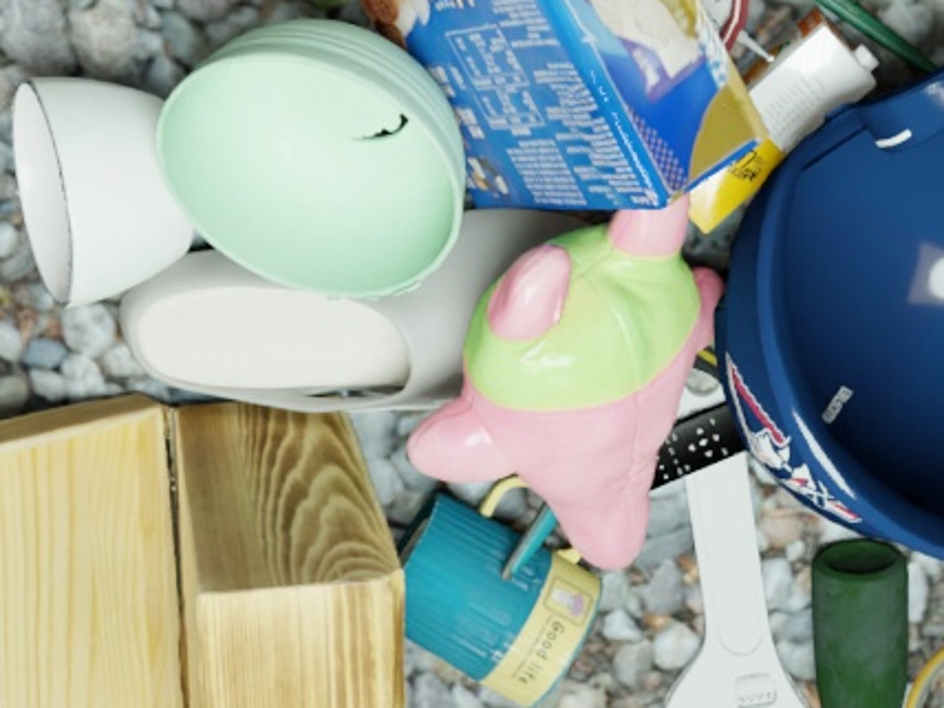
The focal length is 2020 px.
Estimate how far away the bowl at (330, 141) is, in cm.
98.3
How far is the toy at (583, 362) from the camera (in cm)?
101.3
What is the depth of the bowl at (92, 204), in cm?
101.6
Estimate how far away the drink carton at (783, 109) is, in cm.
104.2
